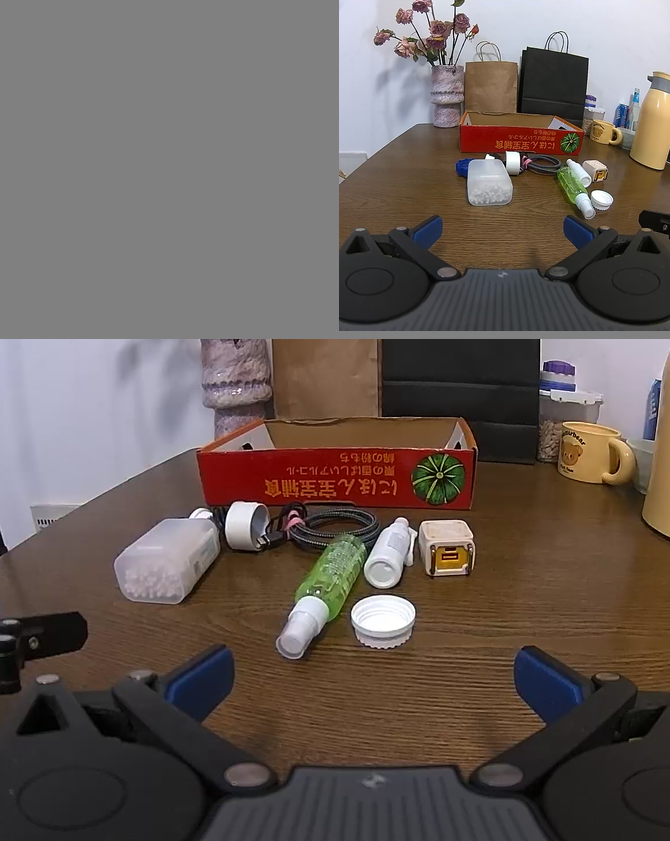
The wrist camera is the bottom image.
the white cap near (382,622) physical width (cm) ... 4.1
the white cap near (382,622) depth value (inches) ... 10.7
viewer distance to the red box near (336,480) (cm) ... 48.6
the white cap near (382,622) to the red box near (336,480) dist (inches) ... 9.9
